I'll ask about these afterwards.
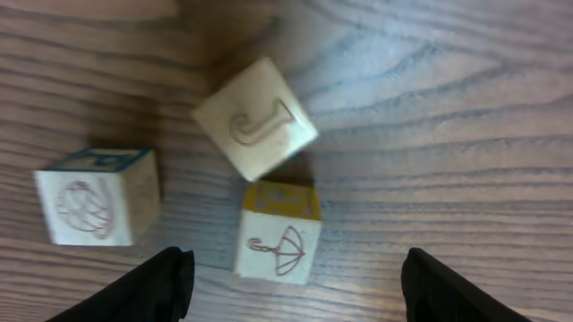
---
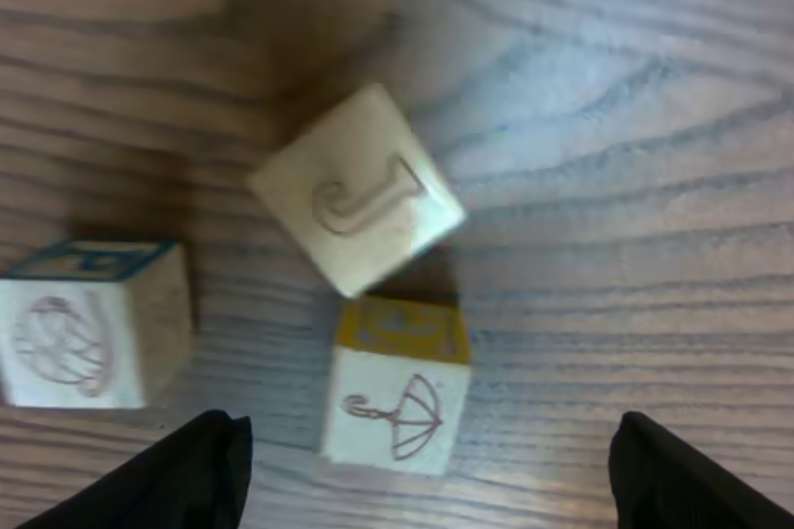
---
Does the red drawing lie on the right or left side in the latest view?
left

